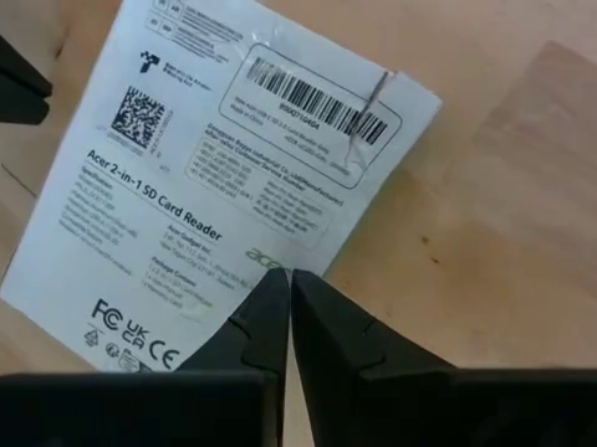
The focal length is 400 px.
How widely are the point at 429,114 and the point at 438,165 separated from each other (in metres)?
0.01

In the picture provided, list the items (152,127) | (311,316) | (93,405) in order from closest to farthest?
(93,405) < (311,316) < (152,127)

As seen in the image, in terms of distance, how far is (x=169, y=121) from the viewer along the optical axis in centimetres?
11.0

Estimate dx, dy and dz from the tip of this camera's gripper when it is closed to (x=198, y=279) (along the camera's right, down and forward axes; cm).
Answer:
(-2.8, -0.3, 0.4)

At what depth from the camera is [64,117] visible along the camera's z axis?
4.88 inches

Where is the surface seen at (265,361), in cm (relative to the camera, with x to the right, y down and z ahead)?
(-0.5, 2.1, 6.1)

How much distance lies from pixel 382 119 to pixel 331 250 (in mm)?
35

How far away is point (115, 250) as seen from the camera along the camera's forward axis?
120 mm

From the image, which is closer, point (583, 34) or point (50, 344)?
point (583, 34)

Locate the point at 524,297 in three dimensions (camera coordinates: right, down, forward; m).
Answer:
(0.056, 0.018, 0.106)

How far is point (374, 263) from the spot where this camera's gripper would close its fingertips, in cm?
2.3

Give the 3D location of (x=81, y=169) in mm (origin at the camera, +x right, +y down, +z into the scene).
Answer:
(-67, -17, 119)

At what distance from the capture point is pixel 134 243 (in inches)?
4.64

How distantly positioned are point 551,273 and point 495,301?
1.4cm

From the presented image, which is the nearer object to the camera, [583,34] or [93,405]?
[93,405]

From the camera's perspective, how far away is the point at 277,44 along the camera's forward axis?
99 millimetres

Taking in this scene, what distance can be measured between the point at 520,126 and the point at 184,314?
0.10 meters

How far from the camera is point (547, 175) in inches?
3.96

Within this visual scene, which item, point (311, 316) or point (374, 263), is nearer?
point (311, 316)

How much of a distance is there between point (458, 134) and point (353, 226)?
0.03 m

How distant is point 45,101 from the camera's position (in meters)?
0.12

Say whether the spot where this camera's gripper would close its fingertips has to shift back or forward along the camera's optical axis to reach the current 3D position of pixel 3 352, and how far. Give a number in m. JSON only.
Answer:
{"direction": "forward", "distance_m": 0.033}

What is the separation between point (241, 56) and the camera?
0.332 ft

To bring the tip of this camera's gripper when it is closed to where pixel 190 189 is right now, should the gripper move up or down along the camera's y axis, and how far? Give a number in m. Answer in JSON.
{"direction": "up", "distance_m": 0.028}

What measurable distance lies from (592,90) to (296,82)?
2.57 inches

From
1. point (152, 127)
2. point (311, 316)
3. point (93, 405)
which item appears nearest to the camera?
point (93, 405)

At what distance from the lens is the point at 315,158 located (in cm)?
10.3
